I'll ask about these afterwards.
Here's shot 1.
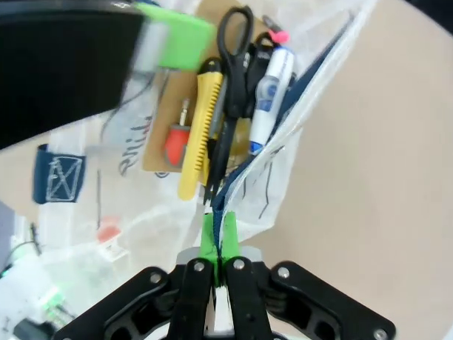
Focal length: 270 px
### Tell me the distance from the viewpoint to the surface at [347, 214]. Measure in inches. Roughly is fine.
15 inches

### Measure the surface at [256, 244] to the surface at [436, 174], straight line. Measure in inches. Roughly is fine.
13 inches

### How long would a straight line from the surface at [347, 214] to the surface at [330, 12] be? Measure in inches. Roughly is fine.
12 inches

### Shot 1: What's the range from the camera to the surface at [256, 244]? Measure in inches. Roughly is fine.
15 inches

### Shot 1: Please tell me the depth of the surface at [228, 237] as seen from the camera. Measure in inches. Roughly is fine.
5 inches

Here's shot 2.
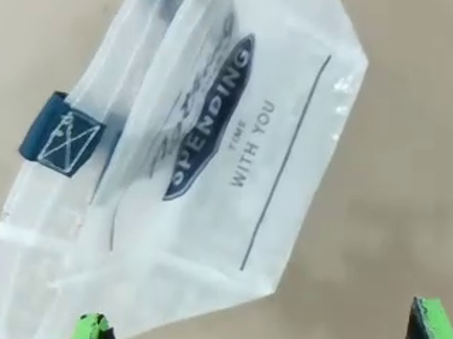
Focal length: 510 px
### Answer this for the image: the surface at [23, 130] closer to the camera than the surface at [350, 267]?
no

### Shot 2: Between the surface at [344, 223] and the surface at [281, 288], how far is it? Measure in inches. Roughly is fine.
3 inches

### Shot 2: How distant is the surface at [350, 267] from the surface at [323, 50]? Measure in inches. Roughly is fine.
8 inches

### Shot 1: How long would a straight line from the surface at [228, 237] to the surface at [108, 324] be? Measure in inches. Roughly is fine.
3 inches

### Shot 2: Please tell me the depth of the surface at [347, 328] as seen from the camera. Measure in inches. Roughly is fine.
17 inches

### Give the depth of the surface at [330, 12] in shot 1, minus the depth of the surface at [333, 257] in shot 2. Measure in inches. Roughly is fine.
-5 inches

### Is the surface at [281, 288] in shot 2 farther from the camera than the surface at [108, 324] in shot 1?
yes

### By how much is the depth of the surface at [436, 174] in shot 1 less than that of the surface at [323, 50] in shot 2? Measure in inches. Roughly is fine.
5 inches

